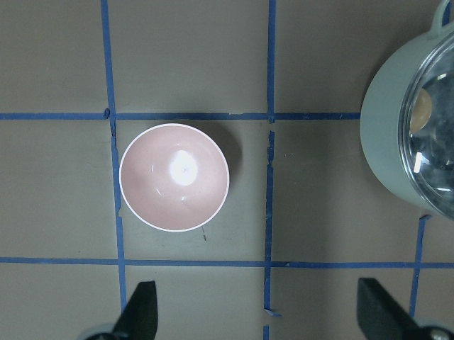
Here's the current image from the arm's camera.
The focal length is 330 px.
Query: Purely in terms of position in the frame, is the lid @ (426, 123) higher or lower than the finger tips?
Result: Higher
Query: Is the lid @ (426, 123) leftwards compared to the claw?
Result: Nope
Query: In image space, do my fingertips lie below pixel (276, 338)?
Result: Nope
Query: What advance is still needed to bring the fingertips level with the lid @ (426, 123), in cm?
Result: 29.0 centimetres
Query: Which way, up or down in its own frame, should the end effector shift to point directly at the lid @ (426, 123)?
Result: Up
